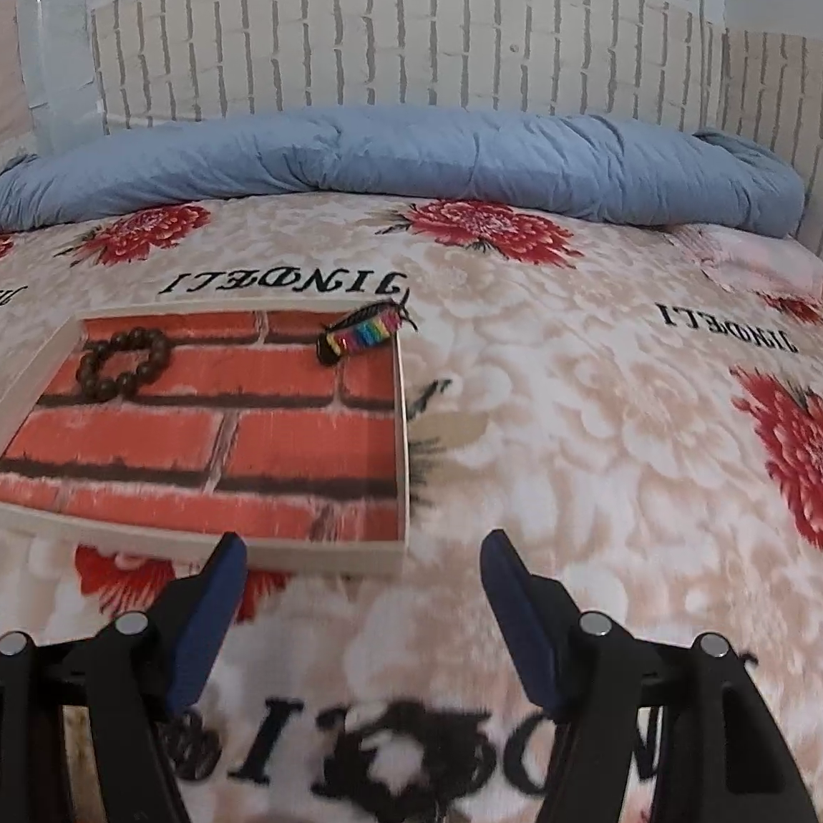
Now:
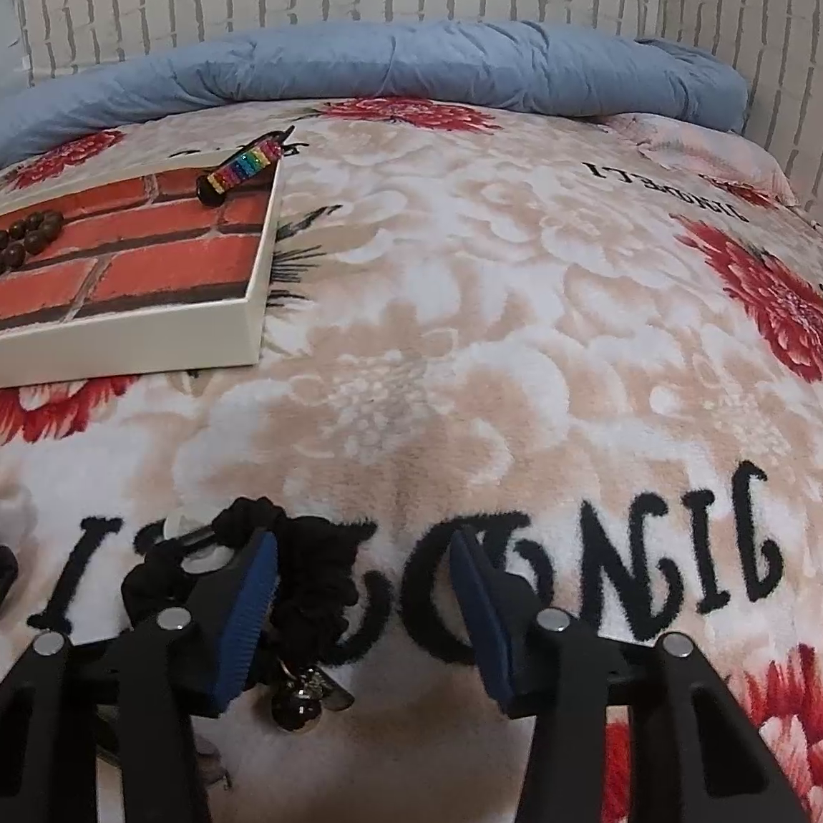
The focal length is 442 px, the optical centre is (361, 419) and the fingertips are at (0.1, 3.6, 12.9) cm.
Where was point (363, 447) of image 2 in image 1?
[484, 656]
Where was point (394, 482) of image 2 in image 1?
[505, 684]
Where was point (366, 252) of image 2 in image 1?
[480, 452]
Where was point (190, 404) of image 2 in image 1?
[347, 607]
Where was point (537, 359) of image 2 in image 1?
[609, 580]
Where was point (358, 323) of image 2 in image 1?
[477, 536]
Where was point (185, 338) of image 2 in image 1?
[349, 560]
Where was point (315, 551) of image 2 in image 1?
[452, 732]
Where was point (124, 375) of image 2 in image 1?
[282, 572]
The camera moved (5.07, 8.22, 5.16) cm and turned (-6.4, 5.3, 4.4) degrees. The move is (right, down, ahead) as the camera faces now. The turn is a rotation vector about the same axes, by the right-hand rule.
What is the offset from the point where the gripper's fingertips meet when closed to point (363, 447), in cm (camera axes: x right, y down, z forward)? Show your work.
Same point in image 1: (484, 656)
Lens distortion: too large to triangulate
Depth by eye ≈ 15.7 cm
Right of the camera = (x − centre x) × depth / focal length = (363 − 361) × 15.7 / 442 = 0.1 cm
Down from the camera = (y − centre y) × depth / focal length = (447 − 419) × 15.7 / 442 = 1.0 cm
Offset = (right, down, depth) − fingertips = (0.1, 1.0, 15.7) − (0.1, 3.6, 12.9) = (0.0, -2.6, 2.8) cm
Between the fingers? no
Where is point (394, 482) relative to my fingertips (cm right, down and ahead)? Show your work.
Same point in image 1: (505, 684)
Lens distortion: too large to triangulate
Depth by eye ≈ 14.6 cm
Right of the camera = (x − centre x) × depth / focal length = (394 − 361) × 14.6 / 442 = 1.1 cm
Down from the camera = (y − centre y) × depth / focal length = (482 − 419) × 14.6 / 442 = 2.1 cm
Offset = (right, down, depth) − fingertips = (1.1, 2.1, 14.6) − (0.1, 3.6, 12.9) = (1.0, -1.5, 1.7) cm
Between the fingers? no
